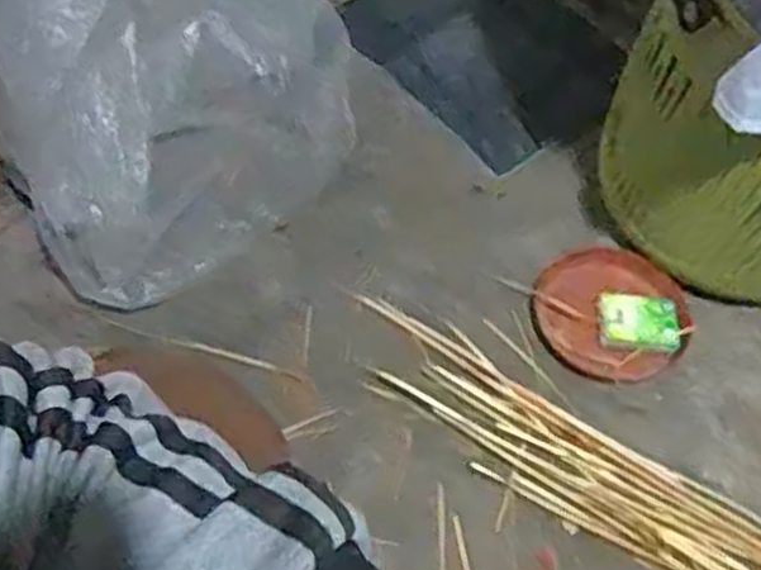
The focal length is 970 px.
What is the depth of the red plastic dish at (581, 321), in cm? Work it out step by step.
Opposite edges: (530, 315), (690, 315)
True span ≈ 15.9 cm
Span in the image = 690 - 530 = 160 px
Distance from the camera = focal length * true span / span in the image = 970 * 15.9 / 160 = 96.4 cm
